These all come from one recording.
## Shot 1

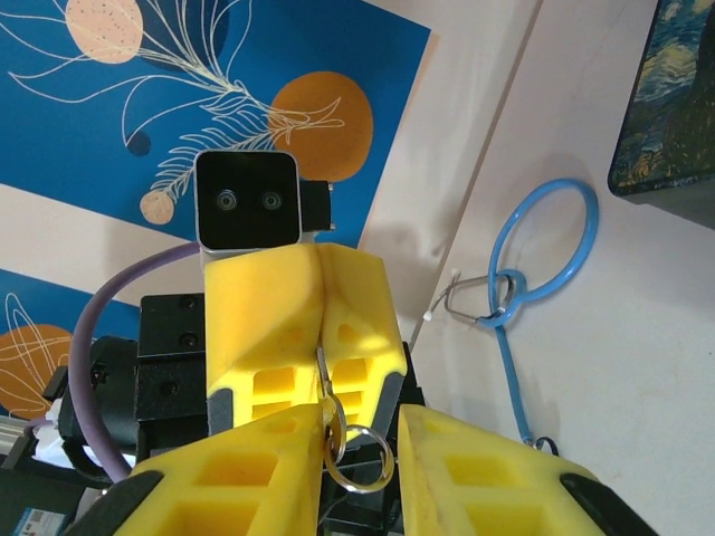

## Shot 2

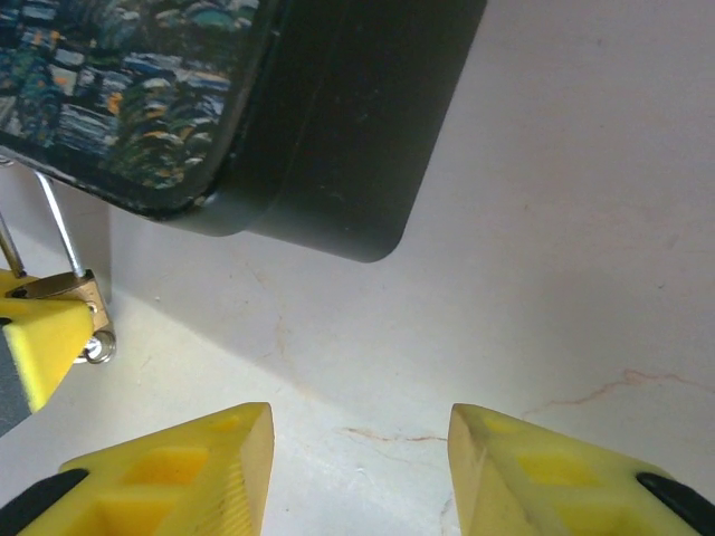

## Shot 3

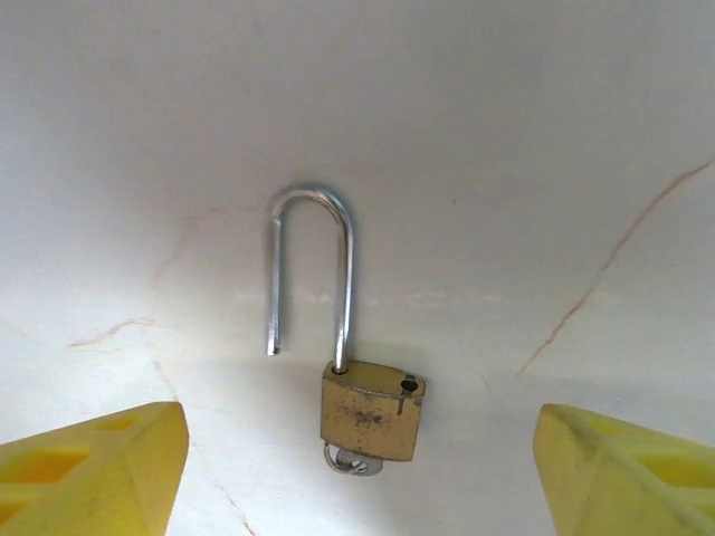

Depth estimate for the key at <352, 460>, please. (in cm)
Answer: 14
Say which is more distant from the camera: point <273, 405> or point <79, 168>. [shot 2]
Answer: point <273, 405>
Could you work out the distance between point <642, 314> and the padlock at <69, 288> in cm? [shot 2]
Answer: 20
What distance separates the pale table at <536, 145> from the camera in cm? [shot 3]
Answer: 10
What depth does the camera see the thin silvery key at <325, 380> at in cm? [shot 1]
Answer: 10
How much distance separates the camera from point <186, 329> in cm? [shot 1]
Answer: 16
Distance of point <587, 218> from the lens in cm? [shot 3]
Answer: 10
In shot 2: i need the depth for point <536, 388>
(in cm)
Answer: 12
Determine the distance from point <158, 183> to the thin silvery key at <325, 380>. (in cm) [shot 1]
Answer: 64
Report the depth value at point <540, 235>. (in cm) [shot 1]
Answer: 44
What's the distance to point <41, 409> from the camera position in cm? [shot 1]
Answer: 71
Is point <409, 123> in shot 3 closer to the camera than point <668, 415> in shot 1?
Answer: yep
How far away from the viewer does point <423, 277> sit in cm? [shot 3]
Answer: 12
